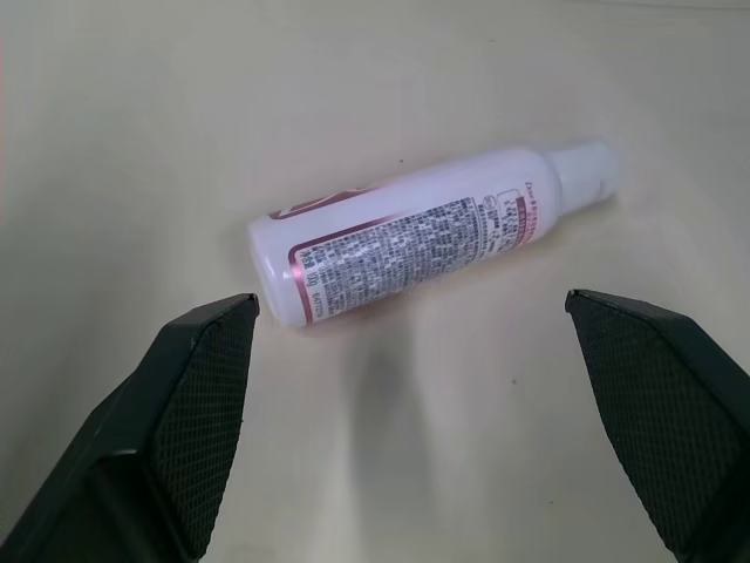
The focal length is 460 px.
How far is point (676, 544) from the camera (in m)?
0.066
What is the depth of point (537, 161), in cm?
18.2
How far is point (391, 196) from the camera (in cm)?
17.0
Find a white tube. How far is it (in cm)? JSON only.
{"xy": [336, 252], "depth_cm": 15.8}
